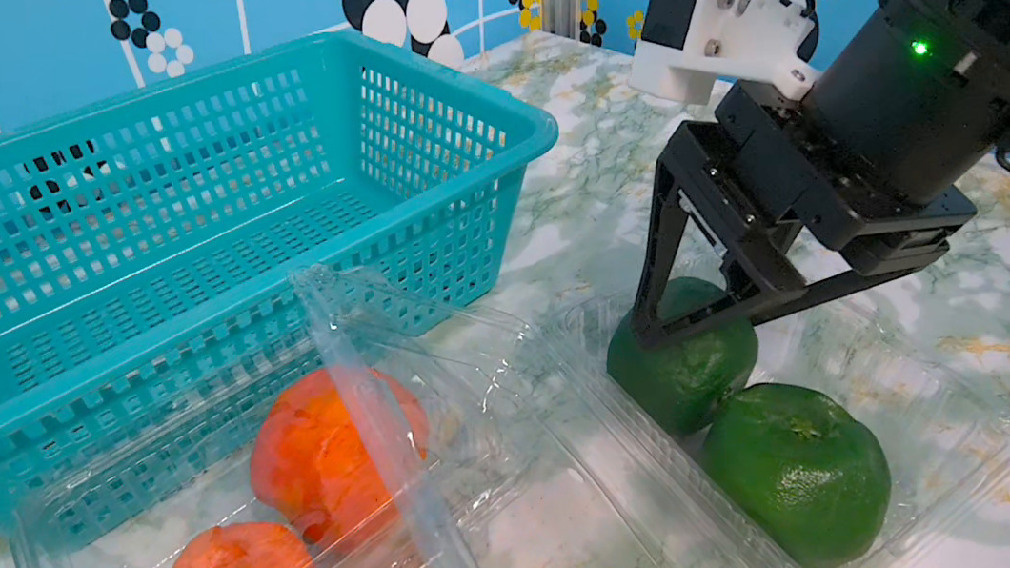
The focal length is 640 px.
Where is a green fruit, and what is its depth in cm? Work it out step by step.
Position in the image: (792, 457)
Edges: (754, 519), (853, 419)
Size in pixels = √((853 - 754)² + (519 - 419)²) = 141 px
Physical size ≈ 5.7 cm
Depth = focal length · physical size / size in pixels = 640 · 5.7 / 141 = 25.9 cm
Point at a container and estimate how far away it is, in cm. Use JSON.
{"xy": [951, 434], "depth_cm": 32.2}
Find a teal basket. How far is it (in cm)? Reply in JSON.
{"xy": [36, 291], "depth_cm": 42.9}
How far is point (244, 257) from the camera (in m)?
0.478
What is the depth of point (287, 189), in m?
0.517
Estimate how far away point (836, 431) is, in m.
0.262
